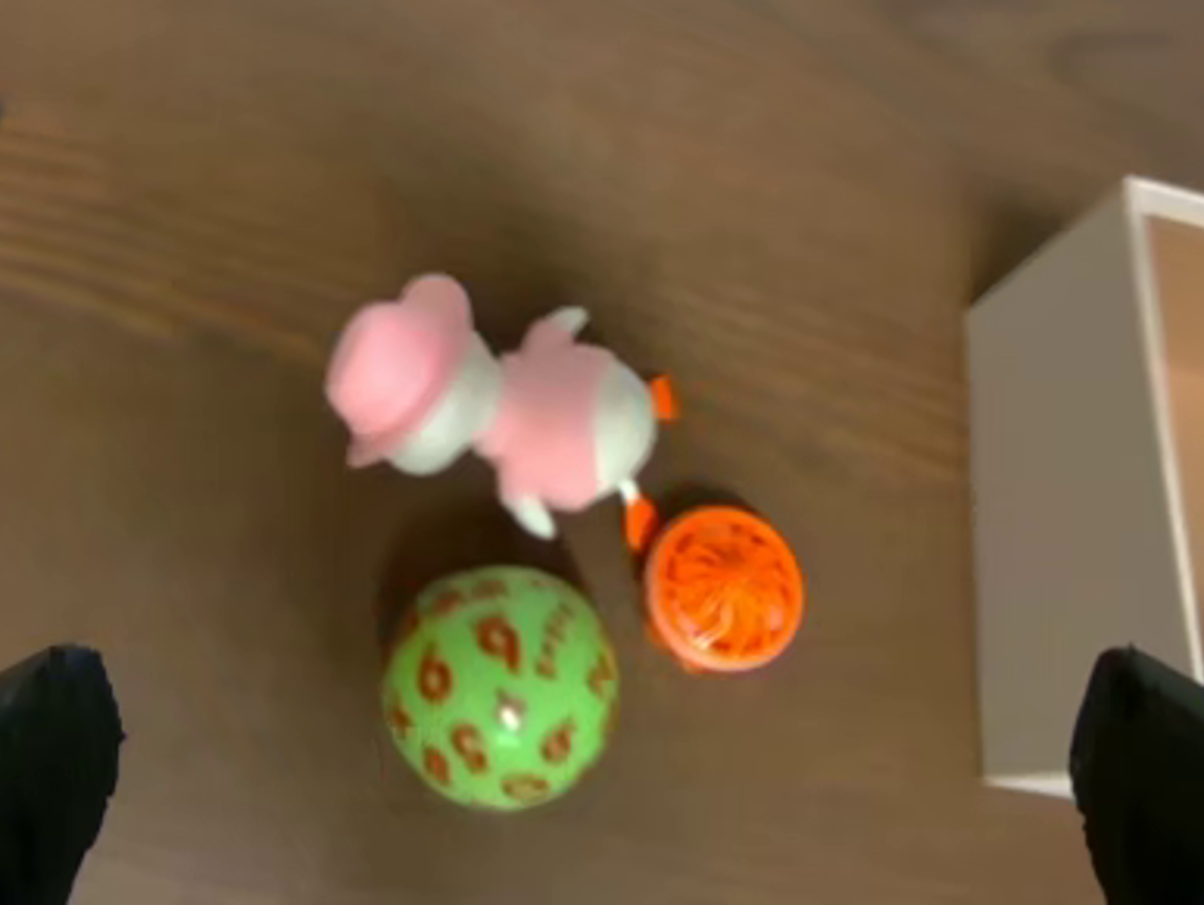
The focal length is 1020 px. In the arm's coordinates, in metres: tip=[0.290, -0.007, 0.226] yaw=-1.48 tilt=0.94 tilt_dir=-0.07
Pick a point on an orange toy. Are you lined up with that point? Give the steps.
Orange toy: at (728, 588)
Where the gripper would land if it went straight down: (390, 803)
Error right in the picture ≈ 0.100 m
Error up in the picture ≈ 0.066 m
Picture right, in the arm's axes = (cos(yaw), sin(yaw)) = (cos(-1.48), sin(-1.48)) = (0.091, -0.996)
Picture up, in the arm's axes = (-sin(yaw), cos(yaw)) = (0.996, 0.091)
Move = error right × picture right + error up × picture up = 0.100 × (0.091, -0.996) + 0.066 × (0.996, 0.091) = (0.075, -0.094) m
Target = tip + move = (0.290, -0.007) + (0.075, -0.094) = (0.365, -0.101) m
Distance to move = √(0.075² + (-0.094)²) = 0.120 m
Lined up (within 0.02 m)? 0.120 ≥ 0.02, so no
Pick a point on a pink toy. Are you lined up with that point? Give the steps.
Pink toy: at (553, 410)
Where the gripper would land if it went straight down: (390, 803)
Error right in the picture ≈ 0.038 m
Error up in the picture ≈ 0.115 m
Picture right, in the arm's axes = (cos(yaw), sin(yaw)) = (cos(-1.48), sin(-1.48)) = (0.091, -0.996)
Picture up, in the arm's axes = (-sin(yaw), cos(yaw)) = (0.996, 0.091)
Move = error right × picture right + error up × picture up = 0.038 × (0.091, -0.996) + 0.115 × (0.996, 0.091) = (0.118, -0.027) m
Target = tip + move = (0.290, -0.007) + (0.118, -0.027) = (0.408, -0.034) m
Distance to move = √(0.118² + (-0.027)²) = 0.121 m
Lined up (within 0.02 m)? 0.121 ≥ 0.02, so no
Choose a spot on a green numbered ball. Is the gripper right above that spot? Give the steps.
Green numbered ball: at (503, 669)
Where the gripper would land if it went straight down: (390, 803)
Error right in the picture ≈ 0.022 m
Error up in the picture ≈ 0.030 m
Picture right, in the arm's axes = (cos(yaw), sin(yaw)) = (cos(-1.48), sin(-1.48)) = (0.091, -0.996)
Picture up, in the arm's axes = (-sin(yaw), cos(yaw)) = (0.996, 0.091)
Move = error right × picture right + error up × picture up = 0.022 × (0.091, -0.996) + 0.030 × (0.996, 0.091) = (0.032, -0.019) m
Target = tip + move = (0.290, -0.007) + (0.032, -0.019) = (0.322, -0.026) m
Distance to move = √(0.032² + (-0.019)²) = 0.037 m
Lined up (within 0.02 m)? 0.037 ≥ 0.02, so no
